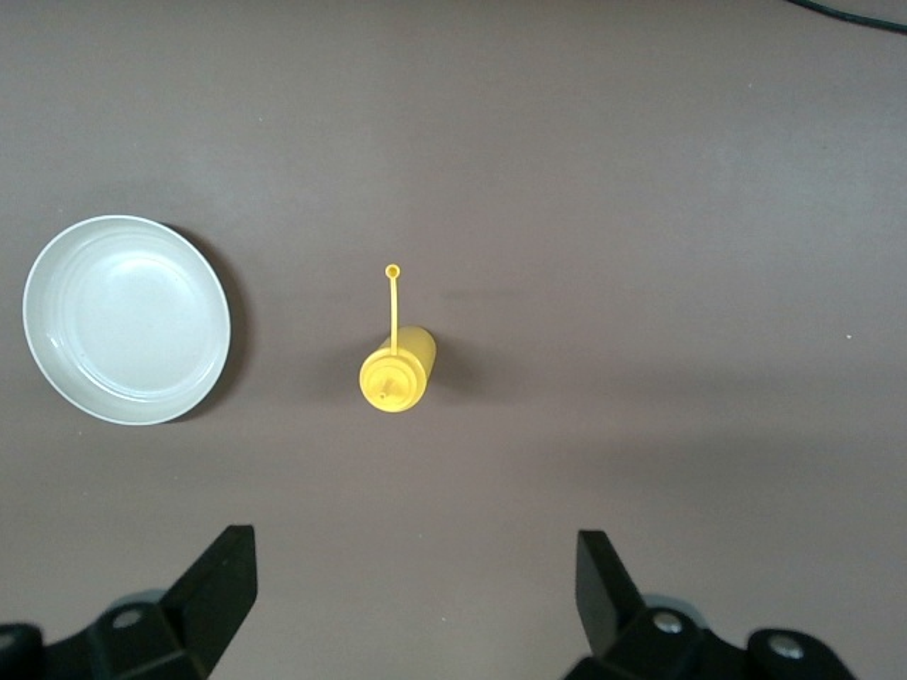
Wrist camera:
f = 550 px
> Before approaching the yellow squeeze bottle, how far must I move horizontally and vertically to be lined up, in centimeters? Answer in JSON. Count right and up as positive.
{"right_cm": -3.0, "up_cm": 1.3}
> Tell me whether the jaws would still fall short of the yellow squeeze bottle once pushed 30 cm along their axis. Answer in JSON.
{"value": false}
